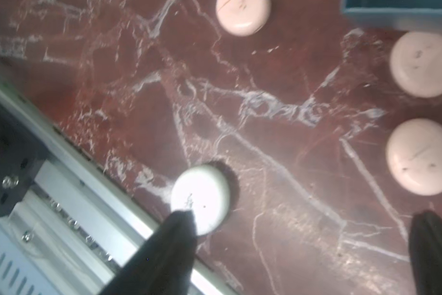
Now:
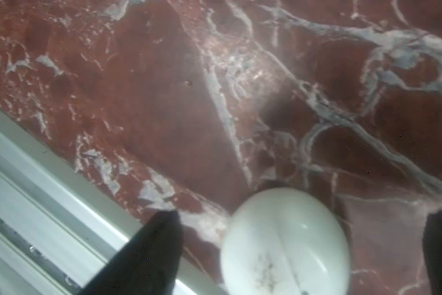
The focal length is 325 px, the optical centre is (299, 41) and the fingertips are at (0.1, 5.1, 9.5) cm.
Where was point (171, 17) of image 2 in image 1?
[162, 89]
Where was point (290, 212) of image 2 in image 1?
[202, 171]
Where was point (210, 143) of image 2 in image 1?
[172, 149]
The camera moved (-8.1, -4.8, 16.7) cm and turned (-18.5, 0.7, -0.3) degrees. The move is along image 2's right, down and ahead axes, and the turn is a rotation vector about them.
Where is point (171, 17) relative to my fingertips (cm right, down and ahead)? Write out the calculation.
Match in image 1: (162, 89)
Lens distortion: small, but non-square pixels can throw off triangulation
Depth by eye ≈ 13.6 cm
Right of the camera = (x − centre x) × depth / focal length = (171 − 299) × 13.6 / 325 = -5.4 cm
Down from the camera = (y − centre y) × depth / focal length = (17 − 41) × 13.6 / 325 = -1.0 cm
Offset = (right, down, depth) − fingertips = (-5.4, -1.0, 13.6) − (0.1, 5.1, 9.5) = (-5.5, -6.1, 4.1) cm
Would closing now pinch that exact spot? no
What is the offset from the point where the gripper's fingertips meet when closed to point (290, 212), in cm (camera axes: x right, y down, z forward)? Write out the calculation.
Match in image 1: (202, 171)
Lens distortion: small
Corrected for the turn = (202, 171) rotated by (18.5, -0.7, 0.3) degrees = (204, 60)
Shift in y = 60 − 212 = -152 px
Pixels from centre = 60 − 41 = 19 px
Depth = (focal length × move down − pixels from centre × move ahead) / shift = (325 × (-4.8) − 19 × 16.7) / (-152) = (-1560 − 317.3) / (-152) = -1877.3 / (-152) = 12.4 cm
Right of the camera ≈ -0.3 cm
Down from the camera ≈ 6.1 cm
Offset = (right, down, depth) − fingertips = (-0.3, 6.1, 12.4) − (0.1, 5.1, 9.5) = (-0.4, 1.0, 2.9) cm
Would closing now pinch that exact spot? no
